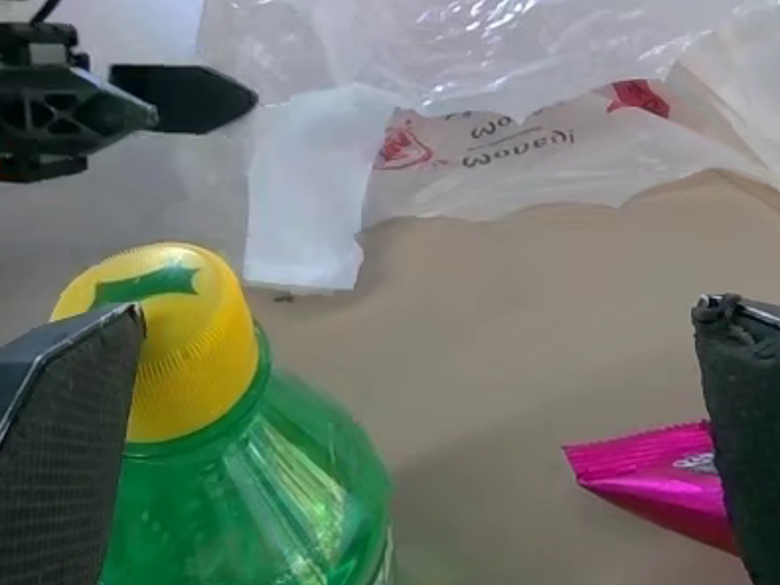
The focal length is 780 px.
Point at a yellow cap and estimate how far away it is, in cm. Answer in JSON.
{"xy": [198, 364], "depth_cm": 11.1}
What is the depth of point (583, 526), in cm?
23.3
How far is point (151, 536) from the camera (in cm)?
12.4
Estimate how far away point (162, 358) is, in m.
0.11
